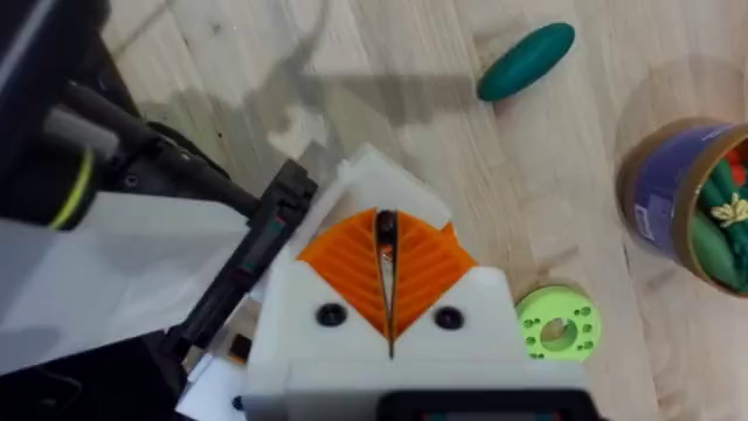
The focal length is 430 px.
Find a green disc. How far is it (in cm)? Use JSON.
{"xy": [533, 56], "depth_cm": 34.5}
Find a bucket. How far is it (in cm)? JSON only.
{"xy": [671, 161], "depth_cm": 34.5}
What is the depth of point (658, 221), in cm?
34.9
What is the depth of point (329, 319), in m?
0.137
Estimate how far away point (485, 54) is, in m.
0.371
